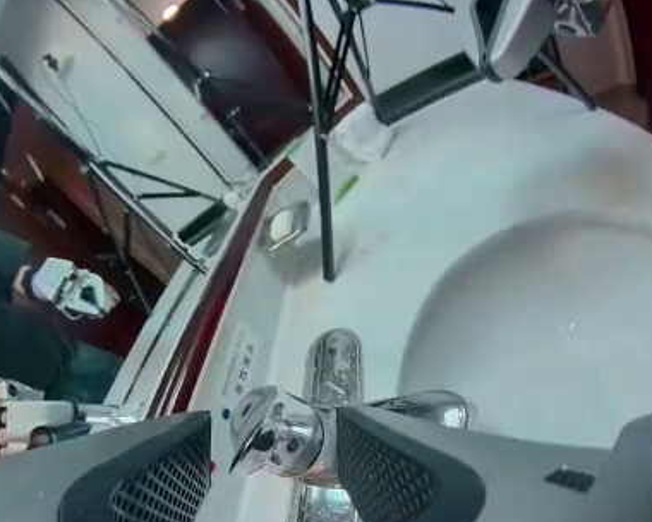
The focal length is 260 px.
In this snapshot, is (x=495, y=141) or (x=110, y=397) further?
(x=110, y=397)

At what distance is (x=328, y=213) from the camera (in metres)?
0.342

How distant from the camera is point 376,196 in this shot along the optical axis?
0.473m

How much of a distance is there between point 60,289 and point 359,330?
571 millimetres

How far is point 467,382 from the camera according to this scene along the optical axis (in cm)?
19.8

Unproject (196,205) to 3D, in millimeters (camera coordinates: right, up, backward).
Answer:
(-452, 207, -835)

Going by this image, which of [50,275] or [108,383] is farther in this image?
[108,383]

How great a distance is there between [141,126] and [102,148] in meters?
0.177

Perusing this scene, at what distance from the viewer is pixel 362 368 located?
25.0cm

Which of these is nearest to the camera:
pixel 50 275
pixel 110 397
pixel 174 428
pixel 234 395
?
pixel 174 428

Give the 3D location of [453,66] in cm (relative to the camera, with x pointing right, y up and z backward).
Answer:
(32.9, 47.5, -54.7)

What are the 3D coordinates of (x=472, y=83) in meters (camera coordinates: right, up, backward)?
(0.378, 0.440, -0.560)

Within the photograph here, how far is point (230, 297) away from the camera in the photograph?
0.283 meters

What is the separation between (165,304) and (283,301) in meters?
0.521

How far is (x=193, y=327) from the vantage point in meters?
0.226

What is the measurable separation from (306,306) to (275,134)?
62.2 cm

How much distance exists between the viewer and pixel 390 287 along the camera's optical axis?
12.19 inches

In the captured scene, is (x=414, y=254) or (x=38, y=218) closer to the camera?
(x=414, y=254)

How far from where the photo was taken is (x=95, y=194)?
0.472 m

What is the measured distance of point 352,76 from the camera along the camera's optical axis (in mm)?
599

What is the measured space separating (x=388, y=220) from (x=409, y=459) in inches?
14.41

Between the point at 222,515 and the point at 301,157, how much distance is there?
564 millimetres

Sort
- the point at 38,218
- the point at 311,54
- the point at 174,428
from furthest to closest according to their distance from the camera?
the point at 38,218 > the point at 311,54 > the point at 174,428
